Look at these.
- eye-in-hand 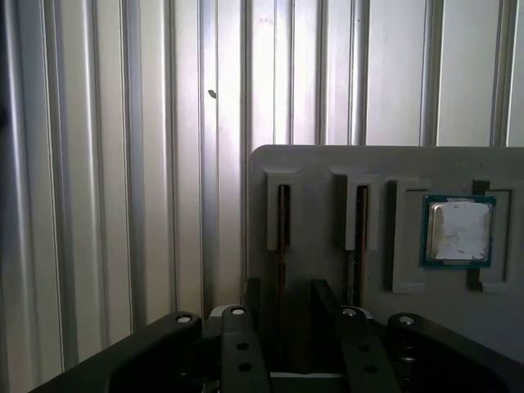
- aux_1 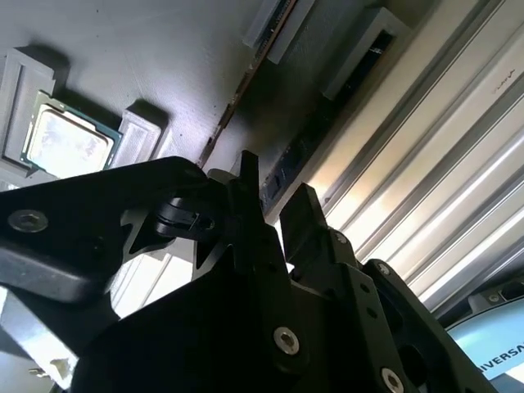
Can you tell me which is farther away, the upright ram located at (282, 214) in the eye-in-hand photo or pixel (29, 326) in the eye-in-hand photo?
pixel (29, 326) in the eye-in-hand photo
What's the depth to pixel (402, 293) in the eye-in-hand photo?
174 mm
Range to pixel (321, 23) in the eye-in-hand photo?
168 mm
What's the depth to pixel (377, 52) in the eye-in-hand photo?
170 mm
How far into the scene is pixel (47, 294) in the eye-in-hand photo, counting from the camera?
179 mm
